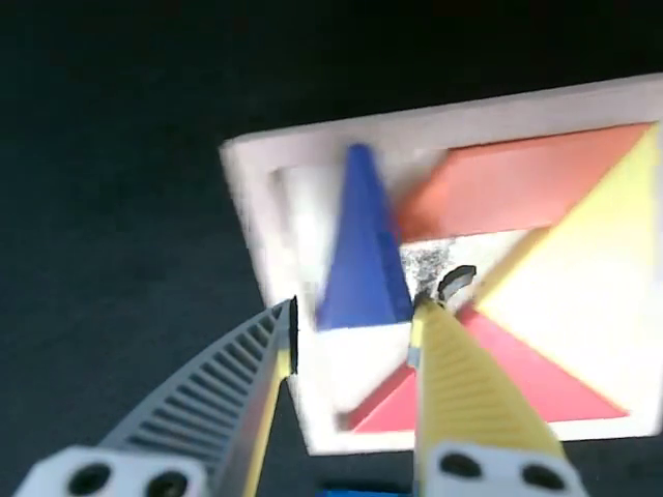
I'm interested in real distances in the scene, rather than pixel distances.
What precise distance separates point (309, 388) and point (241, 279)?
0.05 m

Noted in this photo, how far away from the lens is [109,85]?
0.13m

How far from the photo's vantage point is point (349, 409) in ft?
0.56

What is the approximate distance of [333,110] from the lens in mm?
127

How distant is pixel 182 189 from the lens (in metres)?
0.14

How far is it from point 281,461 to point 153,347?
2.82 inches

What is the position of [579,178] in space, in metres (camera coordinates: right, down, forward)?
(0.069, -0.017, 0.126)

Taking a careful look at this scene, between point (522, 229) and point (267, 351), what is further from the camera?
point (522, 229)

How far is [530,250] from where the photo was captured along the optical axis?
0.448 ft

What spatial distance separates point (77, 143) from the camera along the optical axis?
135 millimetres

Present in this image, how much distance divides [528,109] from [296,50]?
60 mm

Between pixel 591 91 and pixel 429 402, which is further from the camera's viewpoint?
pixel 591 91

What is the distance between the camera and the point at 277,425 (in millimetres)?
184

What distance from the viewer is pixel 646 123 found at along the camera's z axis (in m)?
0.12

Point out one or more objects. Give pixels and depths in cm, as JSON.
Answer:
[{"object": "yellow triangle", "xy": [580, 281], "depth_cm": 13.9}, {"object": "orange triangle", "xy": [508, 186], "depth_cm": 12.8}]

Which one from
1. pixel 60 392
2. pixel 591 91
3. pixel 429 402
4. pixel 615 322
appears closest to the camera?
pixel 429 402

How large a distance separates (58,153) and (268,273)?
70 mm

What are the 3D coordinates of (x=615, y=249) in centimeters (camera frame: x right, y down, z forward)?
(8.4, 0.2, 13.4)
